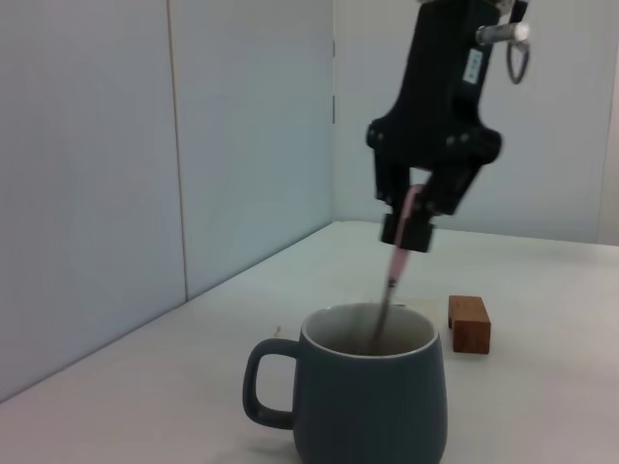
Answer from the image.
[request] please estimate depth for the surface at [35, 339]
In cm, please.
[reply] 46.8
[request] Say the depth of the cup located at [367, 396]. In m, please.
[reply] 0.310
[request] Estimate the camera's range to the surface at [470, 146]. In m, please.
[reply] 0.348
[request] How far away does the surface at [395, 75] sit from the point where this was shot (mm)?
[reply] 906
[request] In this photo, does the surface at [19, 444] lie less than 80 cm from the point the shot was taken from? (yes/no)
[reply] Yes.
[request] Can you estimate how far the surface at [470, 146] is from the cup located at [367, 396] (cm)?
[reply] 15.7
